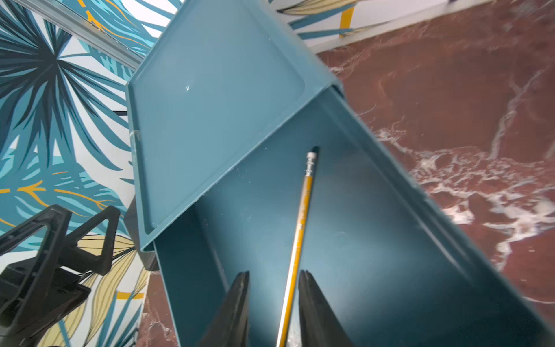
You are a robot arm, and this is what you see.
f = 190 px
The camera's distance to point x=442, y=13 comes out to 288 mm.
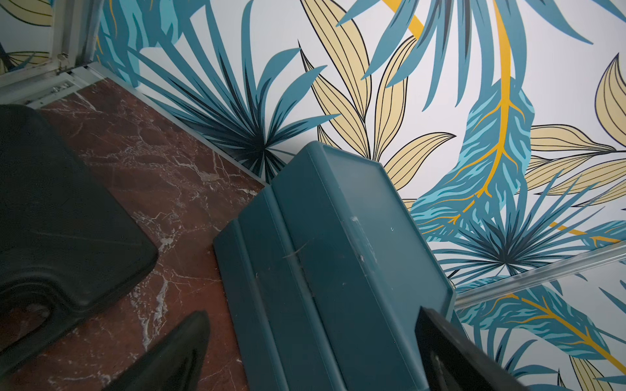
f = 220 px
The camera's distance to point x=149, y=240 comes out to 220 mm.
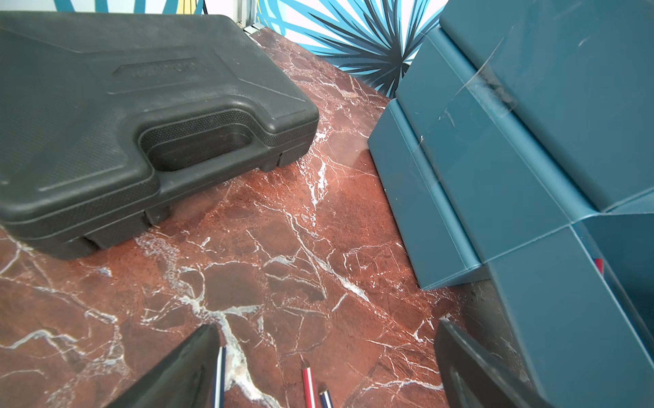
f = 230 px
The camera's distance to point x=347, y=322 comes out to 202 mm.
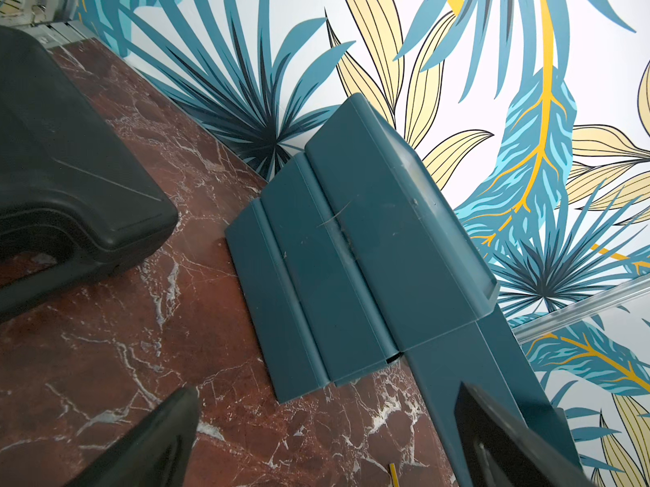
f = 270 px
The camera's distance to point x=374, y=198 comes out to 229 mm.
